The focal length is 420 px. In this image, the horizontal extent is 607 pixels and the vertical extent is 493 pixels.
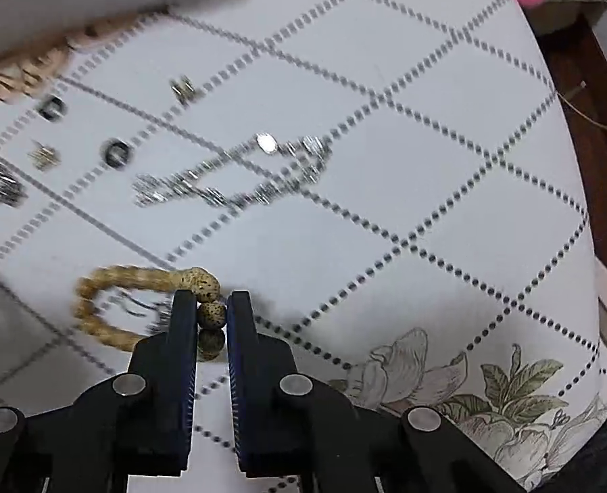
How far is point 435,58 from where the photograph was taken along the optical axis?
196 mm

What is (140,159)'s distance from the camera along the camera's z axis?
0.188 meters

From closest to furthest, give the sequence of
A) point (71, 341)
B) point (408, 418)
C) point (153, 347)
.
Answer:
point (408, 418) < point (153, 347) < point (71, 341)

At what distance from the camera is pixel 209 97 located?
19.2 cm

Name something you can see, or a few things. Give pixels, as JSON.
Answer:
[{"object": "tan bead bracelet", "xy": [119, 299]}]

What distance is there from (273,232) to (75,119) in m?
0.122

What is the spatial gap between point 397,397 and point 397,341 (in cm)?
2.6

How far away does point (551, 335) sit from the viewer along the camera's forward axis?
18.3cm

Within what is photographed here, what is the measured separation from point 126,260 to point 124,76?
3.88 inches

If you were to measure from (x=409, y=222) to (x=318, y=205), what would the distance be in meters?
0.043

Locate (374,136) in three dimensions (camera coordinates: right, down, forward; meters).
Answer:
(0.035, -0.050, 0.191)

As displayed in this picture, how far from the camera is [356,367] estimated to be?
0.592 ft

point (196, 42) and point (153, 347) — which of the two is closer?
point (153, 347)

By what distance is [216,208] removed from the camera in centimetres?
18.6

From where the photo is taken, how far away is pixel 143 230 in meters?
0.184

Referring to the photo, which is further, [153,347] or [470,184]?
[470,184]

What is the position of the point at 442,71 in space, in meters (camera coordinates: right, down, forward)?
(0.076, -0.087, 0.196)

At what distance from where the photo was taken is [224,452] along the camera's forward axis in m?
0.175
